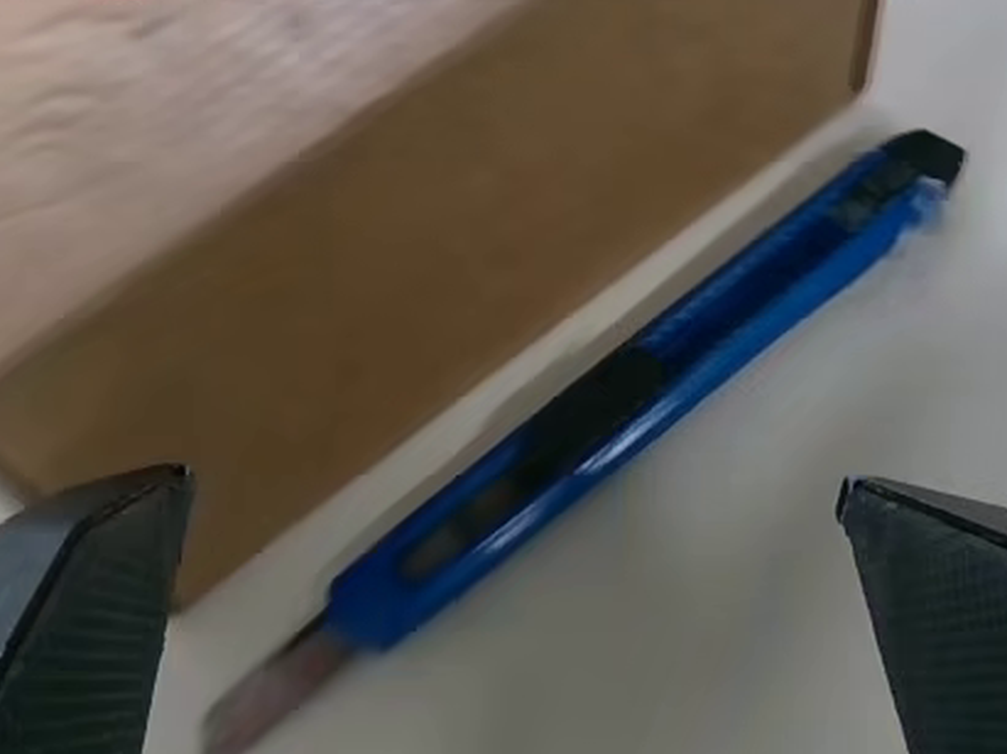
**Question:** What's the span of the blue cutter at (655, 380) along its longest direction?
[a] 14.4 cm [b] 30.9 cm
**Answer:** a

**Question:** Figure out whether the box at (229, 216) or the blue cutter at (655, 380) is nearer the camera.
[a] the blue cutter [b] the box
**Answer:** b

**Question:** So how far is the box at (229, 216) from the blue cutter at (655, 380)?
[a] 7.1 cm [b] 13.8 cm
**Answer:** a

